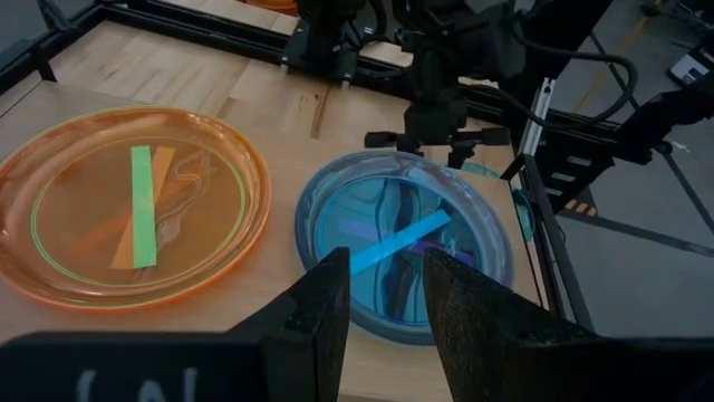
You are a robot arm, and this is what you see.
How far back from the lens is the spot at pixel column 229, row 241, in cm? Answer: 22.8
Looking at this photo, what's the depth of the spot at pixel column 213, row 226, in cm? Answer: 23.6
Range to the spot at pixel column 674, row 39, in cm? Answer: 402.2
Which has the larger distance to the camera, the spot at pixel column 629, row 277 or the spot at pixel column 433, row 61? Answer: spot at pixel column 629, row 277
Is the spot at pixel column 431, row 352 nearer than 50 cm to the camera or not? True or false? Answer: True.
How much distance separates the camera from the spot at pixel column 209, row 203, in cm? Answer: 24.5
